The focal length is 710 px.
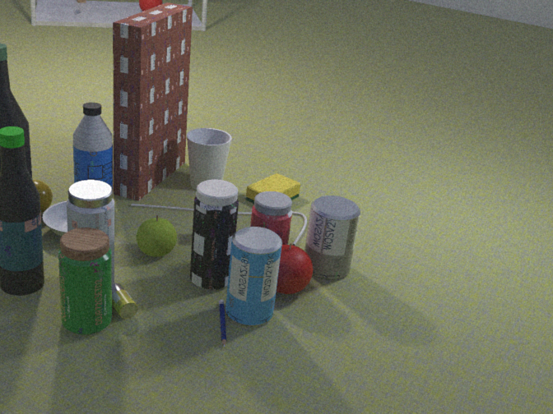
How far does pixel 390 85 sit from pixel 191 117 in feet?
2.112

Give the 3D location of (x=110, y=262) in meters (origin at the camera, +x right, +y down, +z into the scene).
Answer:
(-0.208, 0.070, 0.883)

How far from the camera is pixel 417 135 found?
5.469 ft

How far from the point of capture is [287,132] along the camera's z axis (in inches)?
63.10

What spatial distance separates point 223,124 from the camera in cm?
160.8

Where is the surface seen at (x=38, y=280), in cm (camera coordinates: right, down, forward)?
(-32.9, 10.2, 97.1)

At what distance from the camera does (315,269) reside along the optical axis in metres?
1.076

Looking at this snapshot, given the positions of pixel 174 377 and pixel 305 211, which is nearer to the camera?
pixel 174 377

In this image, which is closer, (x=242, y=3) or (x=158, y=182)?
(x=158, y=182)

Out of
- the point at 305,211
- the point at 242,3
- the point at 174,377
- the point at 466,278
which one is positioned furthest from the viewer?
the point at 242,3

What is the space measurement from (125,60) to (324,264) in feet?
1.490

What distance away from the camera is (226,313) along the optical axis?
970 mm

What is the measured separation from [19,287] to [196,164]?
0.421 meters

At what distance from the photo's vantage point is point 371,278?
3.601 ft

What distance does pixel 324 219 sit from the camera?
3.396 feet

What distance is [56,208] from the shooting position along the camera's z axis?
44.85 inches

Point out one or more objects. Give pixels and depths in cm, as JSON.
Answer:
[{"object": "cup", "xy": [207, 155], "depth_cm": 125.6}, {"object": "battery", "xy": [123, 301], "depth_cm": 93.5}, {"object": "jar", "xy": [85, 280], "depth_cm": 86.0}, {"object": "can", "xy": [253, 275], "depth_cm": 91.6}]

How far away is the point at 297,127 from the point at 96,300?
0.858 meters
